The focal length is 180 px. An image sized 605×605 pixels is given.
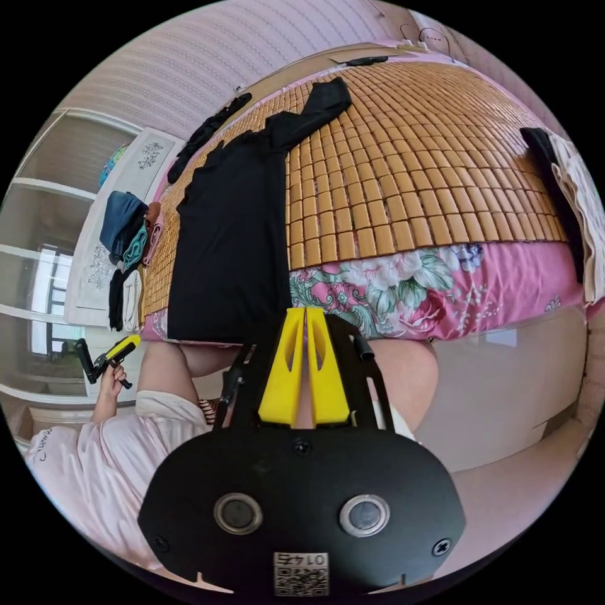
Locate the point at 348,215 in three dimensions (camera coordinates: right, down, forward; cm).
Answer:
(6.9, -13.2, 22.6)

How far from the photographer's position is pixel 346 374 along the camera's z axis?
0.237 feet

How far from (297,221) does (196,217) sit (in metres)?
0.34

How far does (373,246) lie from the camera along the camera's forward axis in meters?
0.21

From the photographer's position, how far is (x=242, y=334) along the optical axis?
309 mm

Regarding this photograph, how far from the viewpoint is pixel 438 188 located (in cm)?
16.2

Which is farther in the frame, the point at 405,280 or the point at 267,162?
the point at 267,162

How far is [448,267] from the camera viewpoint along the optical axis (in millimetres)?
163

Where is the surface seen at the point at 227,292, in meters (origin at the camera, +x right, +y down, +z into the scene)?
(-0.143, -0.033, 0.332)

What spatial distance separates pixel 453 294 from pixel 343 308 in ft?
0.46

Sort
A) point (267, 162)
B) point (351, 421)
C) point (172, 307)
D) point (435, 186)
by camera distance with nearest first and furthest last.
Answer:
point (351, 421), point (435, 186), point (267, 162), point (172, 307)

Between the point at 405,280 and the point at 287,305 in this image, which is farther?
the point at 287,305

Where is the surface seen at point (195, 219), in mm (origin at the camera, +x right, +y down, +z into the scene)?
(-295, -251, 413)

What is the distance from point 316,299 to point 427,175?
0.810ft

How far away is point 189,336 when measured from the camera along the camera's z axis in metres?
0.42

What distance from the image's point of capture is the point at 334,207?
237 millimetres

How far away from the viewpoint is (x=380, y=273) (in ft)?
0.67

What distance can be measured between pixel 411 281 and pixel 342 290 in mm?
88

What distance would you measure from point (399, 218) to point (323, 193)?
12.7cm

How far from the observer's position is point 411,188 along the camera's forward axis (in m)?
0.18

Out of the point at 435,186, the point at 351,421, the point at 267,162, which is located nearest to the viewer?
the point at 351,421

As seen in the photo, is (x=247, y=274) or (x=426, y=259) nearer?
(x=426, y=259)

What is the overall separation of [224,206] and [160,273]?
45.9 cm
